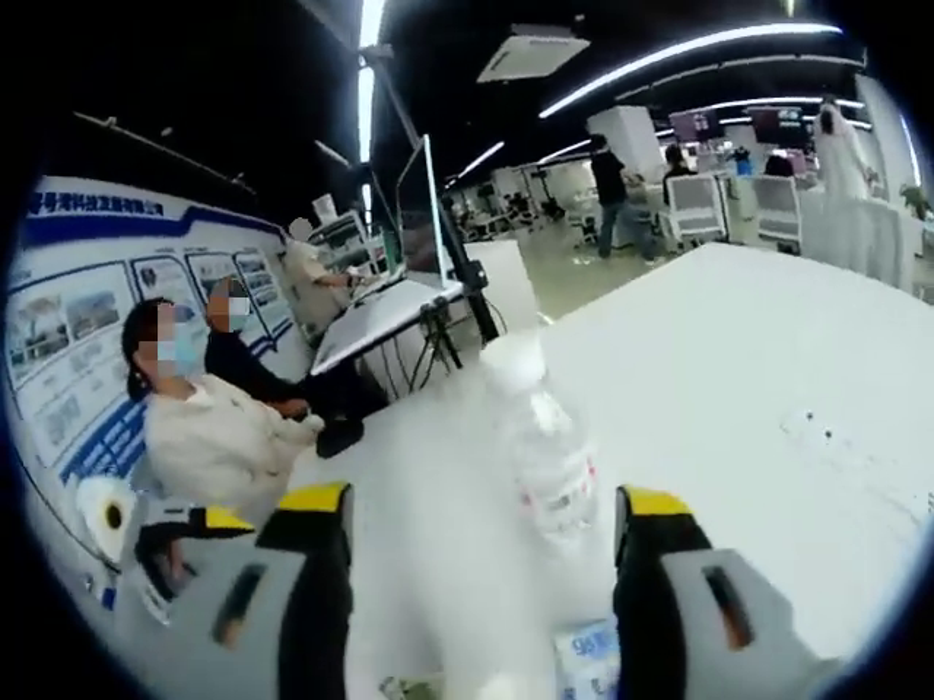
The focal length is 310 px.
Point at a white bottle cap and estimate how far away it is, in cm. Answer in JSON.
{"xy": [514, 365], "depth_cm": 14.4}
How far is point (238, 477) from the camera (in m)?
0.466
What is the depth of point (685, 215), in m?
1.945
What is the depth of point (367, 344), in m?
0.430
